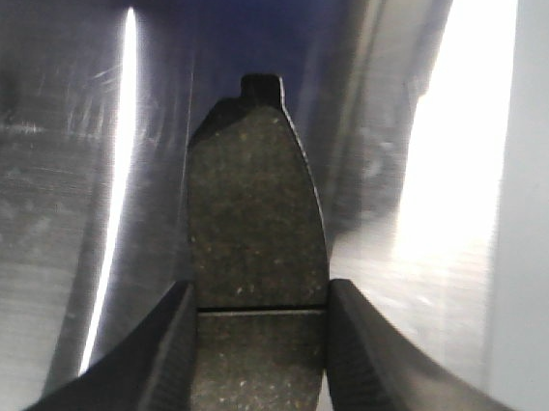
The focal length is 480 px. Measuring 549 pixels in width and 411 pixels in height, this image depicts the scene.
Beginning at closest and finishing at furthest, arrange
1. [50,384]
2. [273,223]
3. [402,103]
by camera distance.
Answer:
[273,223] → [50,384] → [402,103]

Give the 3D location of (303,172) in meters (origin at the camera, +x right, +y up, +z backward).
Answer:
(0.007, 0.008, -0.119)

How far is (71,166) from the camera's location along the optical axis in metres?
0.278

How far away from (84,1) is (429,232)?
253 mm

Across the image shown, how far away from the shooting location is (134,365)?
3.11 inches

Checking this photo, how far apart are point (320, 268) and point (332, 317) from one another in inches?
0.48

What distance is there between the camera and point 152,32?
293mm

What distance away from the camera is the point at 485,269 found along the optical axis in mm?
278

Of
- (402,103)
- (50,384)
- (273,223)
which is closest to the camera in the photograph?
(273,223)

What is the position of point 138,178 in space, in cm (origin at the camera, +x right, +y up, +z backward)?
(-8.0, 1.6, -27.9)

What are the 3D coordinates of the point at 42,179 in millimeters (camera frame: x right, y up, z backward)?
(-136, 15, -276)

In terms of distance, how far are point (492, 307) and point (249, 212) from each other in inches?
8.27

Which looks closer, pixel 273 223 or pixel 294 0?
pixel 273 223

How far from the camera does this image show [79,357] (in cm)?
26.2

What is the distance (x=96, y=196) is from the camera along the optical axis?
27.6 cm

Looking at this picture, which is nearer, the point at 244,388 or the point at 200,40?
the point at 244,388

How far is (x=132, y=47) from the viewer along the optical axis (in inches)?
11.44

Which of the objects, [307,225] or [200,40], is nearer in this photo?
[307,225]

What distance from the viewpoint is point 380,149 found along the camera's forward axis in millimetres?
287

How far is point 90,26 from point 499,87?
0.829 ft

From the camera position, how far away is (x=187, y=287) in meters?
0.117

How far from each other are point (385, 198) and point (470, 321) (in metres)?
0.083

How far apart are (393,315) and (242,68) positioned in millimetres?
172
